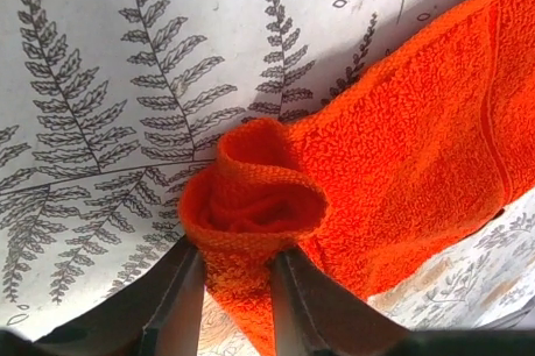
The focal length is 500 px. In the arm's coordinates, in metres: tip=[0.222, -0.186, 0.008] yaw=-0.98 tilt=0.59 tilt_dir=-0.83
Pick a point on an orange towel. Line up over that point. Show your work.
Orange towel: at (371, 183)
Going straight down, the gripper lands at: (235, 239)
Error right in the picture ≈ 0.046 m
Error up in the picture ≈ 0.004 m
Picture right, in the arm's axes = (cos(yaw), sin(yaw)) = (cos(-0.98), sin(-0.98)) = (0.557, -0.830)
Picture up, in the arm's axes = (-sin(yaw), cos(yaw)) = (0.830, 0.557)
Move = error right * picture right + error up * picture up = 0.046 * (0.557, -0.830) + 0.004 * (0.830, 0.557) = (0.029, -0.036) m
Goal = tip + move = (0.222, -0.186) + (0.029, -0.036) = (0.251, -0.222) m
Distance to move = sqrt(0.029^2 + (-0.036)^2) = 0.046 m
Lined up before moving (within 0.02 m)? 0.046 >= 0.02, so no
